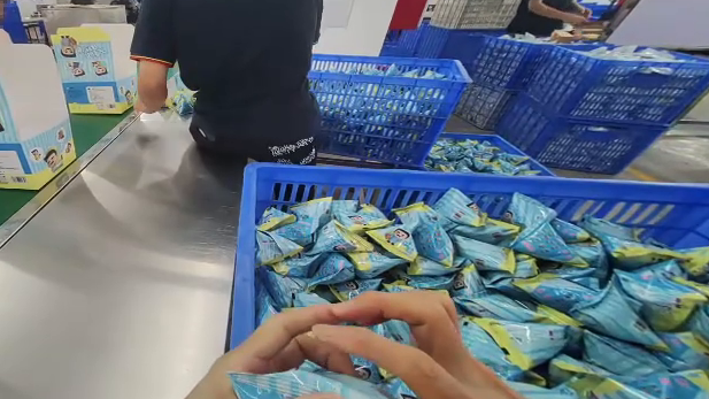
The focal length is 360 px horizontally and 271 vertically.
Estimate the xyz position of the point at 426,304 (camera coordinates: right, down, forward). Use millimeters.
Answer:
(33, 73, 241)

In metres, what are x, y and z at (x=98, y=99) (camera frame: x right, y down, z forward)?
(-0.781, -0.430, 0.943)

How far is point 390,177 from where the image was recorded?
0.627m

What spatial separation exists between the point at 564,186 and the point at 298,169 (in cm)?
36.5

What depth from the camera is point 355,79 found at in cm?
124.2

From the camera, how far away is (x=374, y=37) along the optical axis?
2.318m

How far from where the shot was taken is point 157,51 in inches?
26.02

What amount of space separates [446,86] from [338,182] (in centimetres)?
82.3

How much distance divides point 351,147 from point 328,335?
1252 mm

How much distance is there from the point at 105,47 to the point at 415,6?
2.002 m

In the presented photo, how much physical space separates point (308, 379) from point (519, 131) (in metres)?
2.912

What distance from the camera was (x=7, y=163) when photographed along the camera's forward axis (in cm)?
51.0

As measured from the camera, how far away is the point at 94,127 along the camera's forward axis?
3.274 feet

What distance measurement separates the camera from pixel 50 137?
58.6 cm

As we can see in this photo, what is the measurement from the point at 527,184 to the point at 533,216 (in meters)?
0.061

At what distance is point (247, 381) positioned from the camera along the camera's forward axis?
186 millimetres

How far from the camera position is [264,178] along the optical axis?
1.871ft

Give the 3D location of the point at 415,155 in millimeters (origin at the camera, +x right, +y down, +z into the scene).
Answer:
(190, -204, 1451)
